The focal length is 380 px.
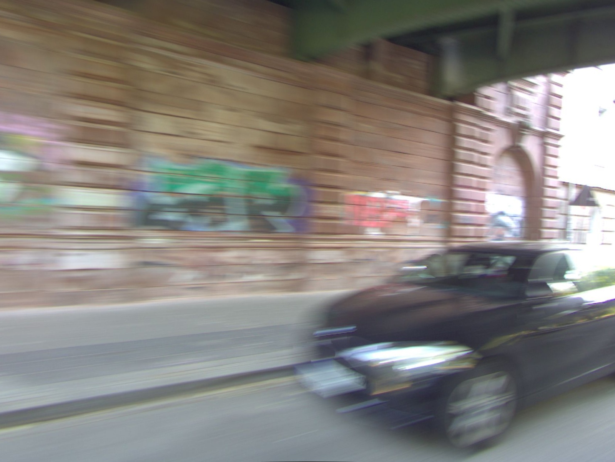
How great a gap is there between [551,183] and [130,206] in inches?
476

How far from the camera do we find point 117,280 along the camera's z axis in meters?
5.99

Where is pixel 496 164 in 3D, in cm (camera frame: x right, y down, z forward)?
(568, -192, 1135)

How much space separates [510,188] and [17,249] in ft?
40.4

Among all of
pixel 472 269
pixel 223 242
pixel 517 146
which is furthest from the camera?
pixel 517 146

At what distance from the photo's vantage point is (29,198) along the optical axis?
218 inches

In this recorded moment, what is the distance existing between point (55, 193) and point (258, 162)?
3273mm

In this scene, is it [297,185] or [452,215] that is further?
[452,215]

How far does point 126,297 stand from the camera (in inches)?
238

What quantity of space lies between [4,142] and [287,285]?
4908 millimetres

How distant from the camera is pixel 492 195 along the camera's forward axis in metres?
11.3

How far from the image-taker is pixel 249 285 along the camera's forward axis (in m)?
7.13

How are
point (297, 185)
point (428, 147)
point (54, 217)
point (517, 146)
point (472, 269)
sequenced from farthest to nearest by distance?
1. point (517, 146)
2. point (428, 147)
3. point (297, 185)
4. point (54, 217)
5. point (472, 269)

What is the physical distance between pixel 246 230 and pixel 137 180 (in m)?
2.03

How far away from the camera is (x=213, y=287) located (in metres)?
6.77

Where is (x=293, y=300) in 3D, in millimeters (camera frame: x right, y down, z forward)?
(-259, 1245, 7109)

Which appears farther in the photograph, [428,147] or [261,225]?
[428,147]

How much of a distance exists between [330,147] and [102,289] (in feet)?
15.8

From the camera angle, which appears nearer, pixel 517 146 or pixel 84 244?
pixel 84 244

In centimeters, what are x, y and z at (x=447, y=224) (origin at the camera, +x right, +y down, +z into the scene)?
(360, -17, 972)

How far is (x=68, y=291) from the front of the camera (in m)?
5.62

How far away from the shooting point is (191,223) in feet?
21.9

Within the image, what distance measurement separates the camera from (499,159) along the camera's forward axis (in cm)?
1146
